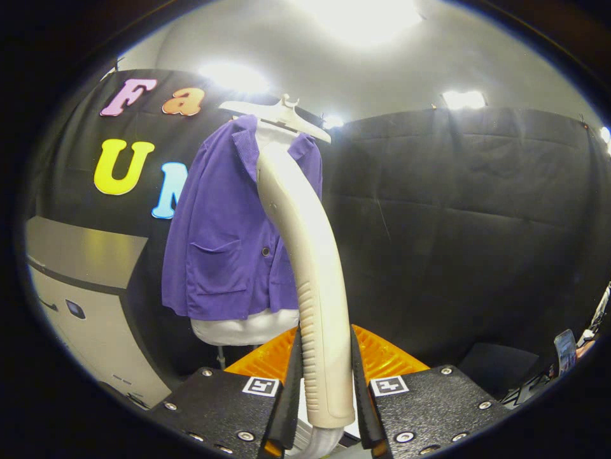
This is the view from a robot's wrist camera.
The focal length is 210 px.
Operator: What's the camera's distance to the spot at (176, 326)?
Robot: roughly 0.797 m
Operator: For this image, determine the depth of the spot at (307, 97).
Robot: roughly 1.679 m
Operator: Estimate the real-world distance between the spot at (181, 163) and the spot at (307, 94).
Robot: roughly 1.573 m
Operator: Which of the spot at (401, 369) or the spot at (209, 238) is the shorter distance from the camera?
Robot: the spot at (401, 369)
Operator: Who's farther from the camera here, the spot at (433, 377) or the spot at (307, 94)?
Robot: the spot at (307, 94)
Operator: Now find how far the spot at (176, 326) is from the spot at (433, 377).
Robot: roughly 1.143 m
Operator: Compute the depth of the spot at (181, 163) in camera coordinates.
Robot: roughly 0.827 m
